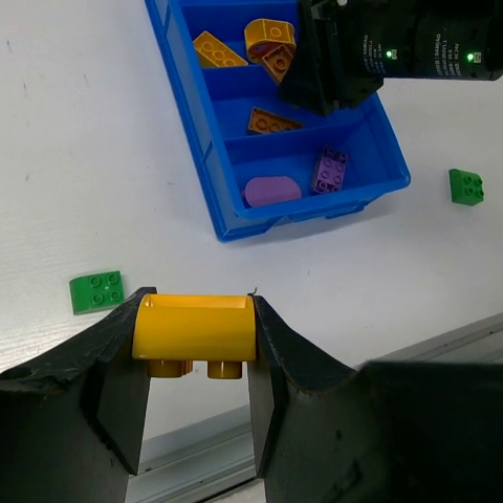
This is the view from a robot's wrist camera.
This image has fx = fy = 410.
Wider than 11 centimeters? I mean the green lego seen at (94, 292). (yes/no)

no

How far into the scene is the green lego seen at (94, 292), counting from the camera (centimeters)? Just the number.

37.5

